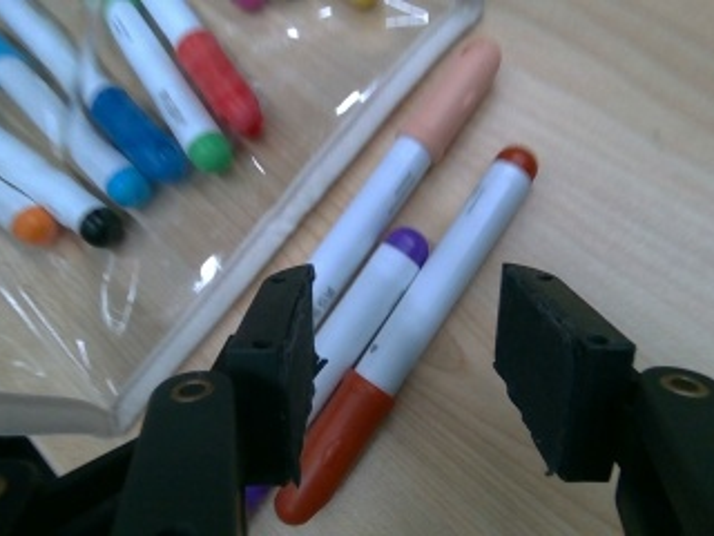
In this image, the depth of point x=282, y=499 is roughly 139 mm.
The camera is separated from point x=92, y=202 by 175 mm.
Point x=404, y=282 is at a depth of 151 mm.
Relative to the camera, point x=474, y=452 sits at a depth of 146 mm.
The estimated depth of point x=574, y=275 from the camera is 155 mm.
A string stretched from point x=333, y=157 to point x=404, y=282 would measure 53 mm.
